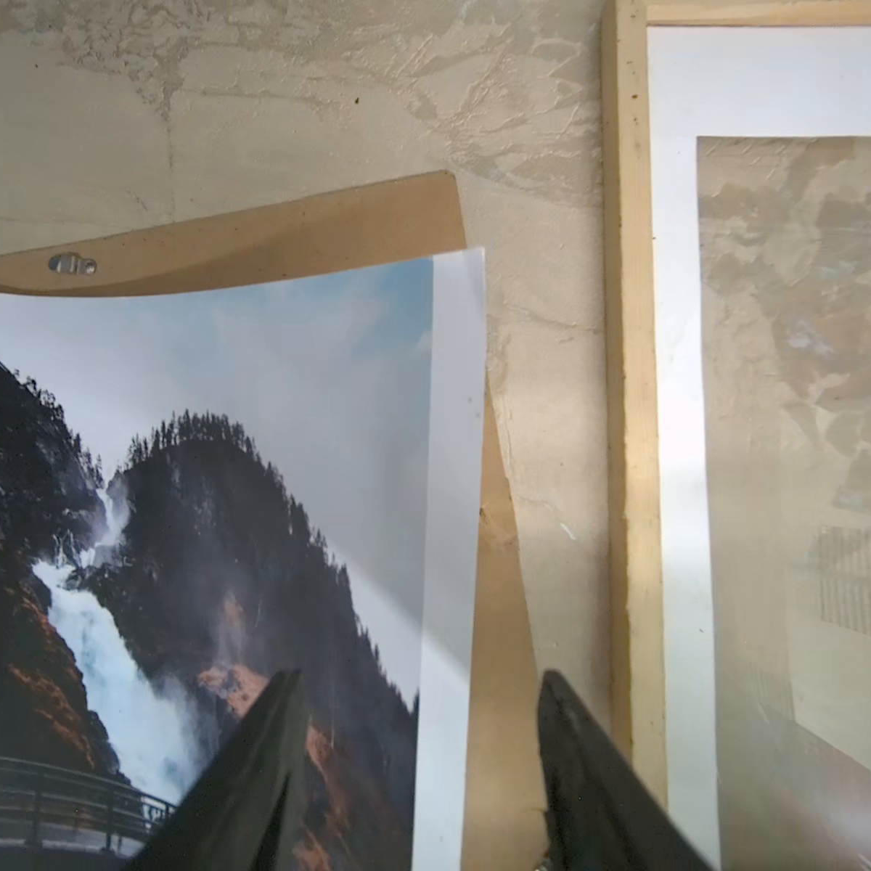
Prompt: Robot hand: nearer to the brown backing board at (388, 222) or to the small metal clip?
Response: Of the brown backing board at (388, 222) and the small metal clip, the one the claw is nearest to is the brown backing board.

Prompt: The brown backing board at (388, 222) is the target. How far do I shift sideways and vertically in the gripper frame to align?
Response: To center the brown backing board at (388, 222) on the tool axis, the gripper moves 1.1 cm to the left and 6.2 cm up.

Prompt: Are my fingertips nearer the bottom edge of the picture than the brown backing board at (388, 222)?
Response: Yes.

